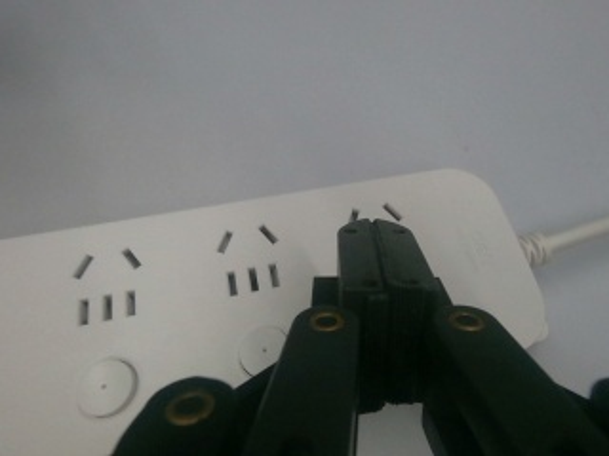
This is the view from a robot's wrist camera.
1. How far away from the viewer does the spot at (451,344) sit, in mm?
60
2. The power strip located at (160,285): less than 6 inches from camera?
Yes
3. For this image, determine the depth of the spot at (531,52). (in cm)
22.1
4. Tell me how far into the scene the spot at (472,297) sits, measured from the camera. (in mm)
125
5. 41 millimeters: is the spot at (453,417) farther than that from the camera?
Yes
